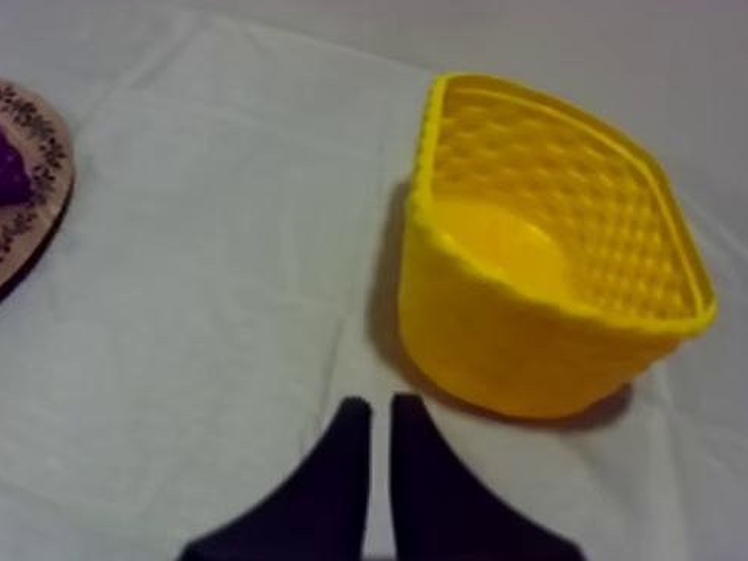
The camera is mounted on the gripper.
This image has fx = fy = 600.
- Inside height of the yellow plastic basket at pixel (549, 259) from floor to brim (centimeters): 10.2
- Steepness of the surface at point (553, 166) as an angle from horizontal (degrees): 82
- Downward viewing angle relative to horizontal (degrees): 44
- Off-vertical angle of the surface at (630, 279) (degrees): 11
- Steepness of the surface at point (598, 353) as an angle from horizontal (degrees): 85
